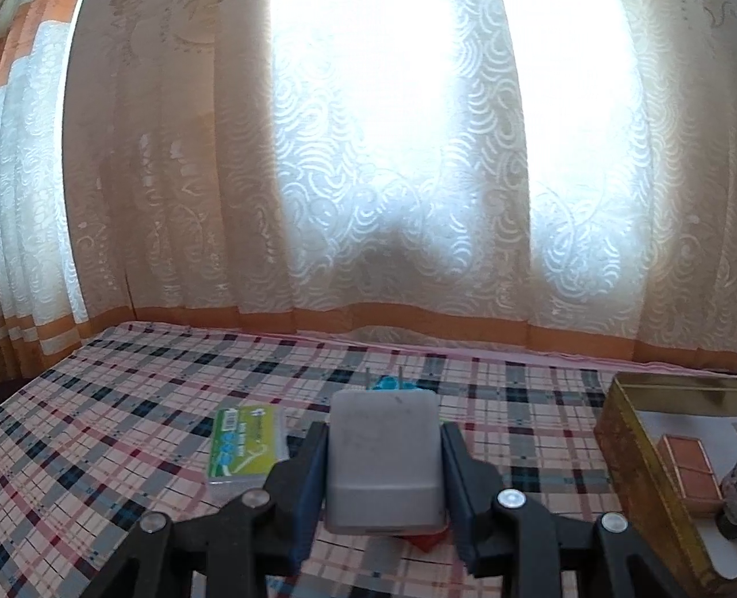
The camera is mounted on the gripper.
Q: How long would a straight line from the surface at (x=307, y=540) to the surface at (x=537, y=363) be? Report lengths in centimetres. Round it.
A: 34 centimeters
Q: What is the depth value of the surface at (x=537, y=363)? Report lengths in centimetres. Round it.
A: 34 centimeters
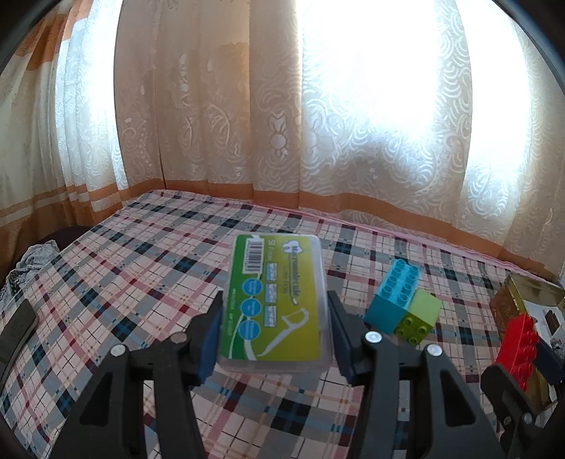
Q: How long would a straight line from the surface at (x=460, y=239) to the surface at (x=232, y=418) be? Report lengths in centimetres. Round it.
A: 41 centimeters
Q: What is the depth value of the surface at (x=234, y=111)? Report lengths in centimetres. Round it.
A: 30 centimeters
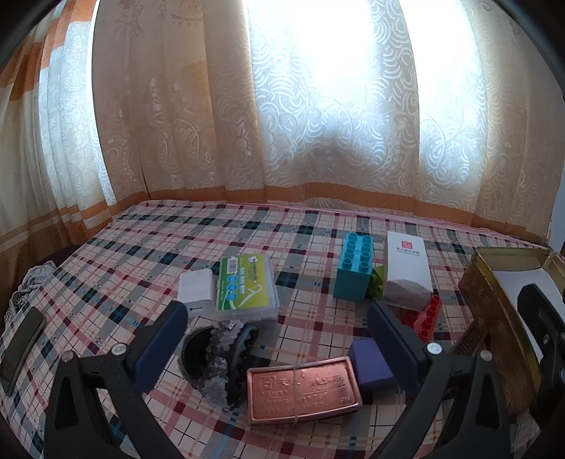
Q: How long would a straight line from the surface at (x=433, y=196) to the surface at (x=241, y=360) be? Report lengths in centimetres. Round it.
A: 39 centimeters
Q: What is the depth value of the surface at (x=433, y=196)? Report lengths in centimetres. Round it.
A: 31 centimeters
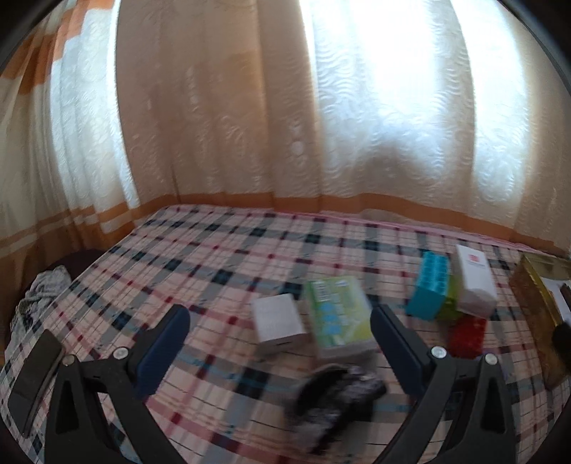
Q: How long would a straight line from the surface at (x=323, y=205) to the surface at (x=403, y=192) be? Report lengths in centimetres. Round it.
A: 15 centimeters
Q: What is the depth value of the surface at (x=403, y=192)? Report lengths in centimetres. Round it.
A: 32 centimeters
